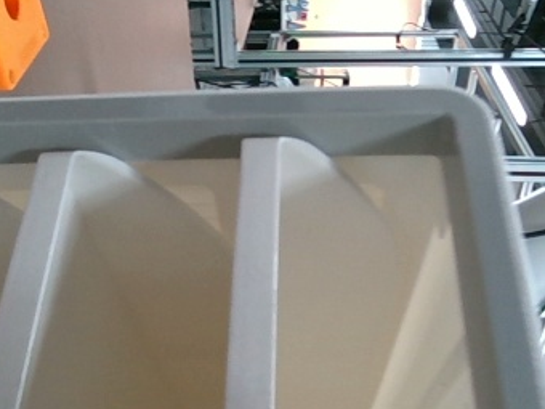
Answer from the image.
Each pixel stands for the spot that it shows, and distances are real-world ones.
- the spot at column 367, row 117 to the spot at column 169, row 113 straight line: 6 centimetres
- the spot at column 26, row 273 camera distance: 18 centimetres
- distance from camera to the spot at column 282, row 231: 22 centimetres
- distance camera to the spot at column 449, row 157: 20 centimetres
